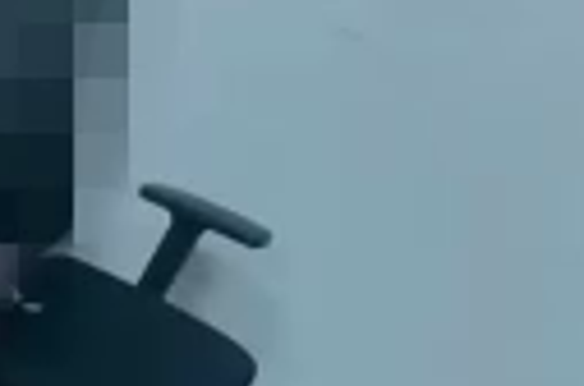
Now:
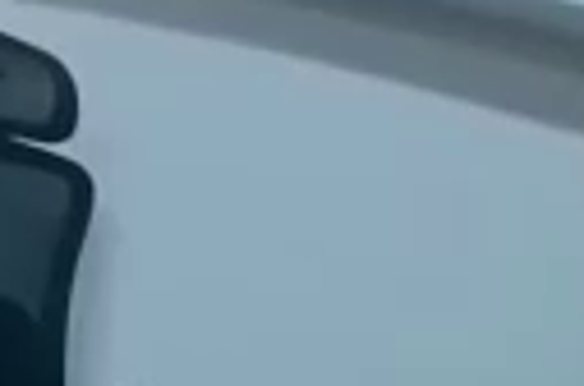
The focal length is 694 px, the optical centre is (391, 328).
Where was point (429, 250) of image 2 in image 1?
[492, 44]
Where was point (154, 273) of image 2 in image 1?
[173, 57]
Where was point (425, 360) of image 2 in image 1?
[478, 161]
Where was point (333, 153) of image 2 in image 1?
out of view
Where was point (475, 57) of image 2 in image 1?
out of view
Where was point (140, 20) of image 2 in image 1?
out of view
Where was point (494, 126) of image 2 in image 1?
out of view
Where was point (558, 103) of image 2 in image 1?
out of view
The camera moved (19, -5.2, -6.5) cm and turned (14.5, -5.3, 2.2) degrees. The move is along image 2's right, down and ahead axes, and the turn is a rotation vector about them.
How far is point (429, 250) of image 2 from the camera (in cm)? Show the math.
Match in image 1: (492, 44)
Lens distortion: too large to triangulate
Depth: about 121.9 cm
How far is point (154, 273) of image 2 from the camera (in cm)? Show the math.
Match in image 1: (173, 57)
Lens distortion: too large to triangulate
Depth: about 137.8 cm
